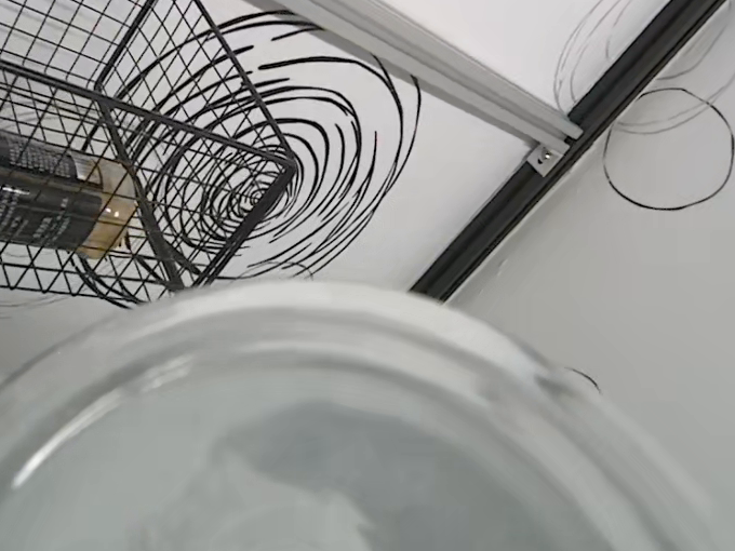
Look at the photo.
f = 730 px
Query: I'd like the distance from the camera to the spot at x=261, y=36. Give it in centimeters. Round it.
Result: 48 centimeters
Query: Could you estimate how far the spot at x=720, y=343 is from the camera (centimeters)? Round it.
Result: 70 centimeters
Query: I want to know how far the spot at x=92, y=239 is from the camera. Give it in centimeters. Round it.
Result: 28 centimeters
Query: Estimate the distance from the camera to the spot at x=365, y=190. Give it in centimeters. Round it.
Result: 68 centimeters
Query: Looking at this photo, what's the depth of the spot at x=628, y=230 (centimeters)? Round it.
Result: 75 centimeters
Query: How far into the scene is the spot at x=453, y=106, counting from the camera (centimeters)? Round it.
Result: 65 centimeters
Query: camera to the spot at x=653, y=177 distance pls
Give it in centimeters. Round it.
Result: 74 centimeters
Query: how far the spot at x=720, y=343 from the spot at x=628, y=230
Give it in centimeters. Round it.
Result: 12 centimeters
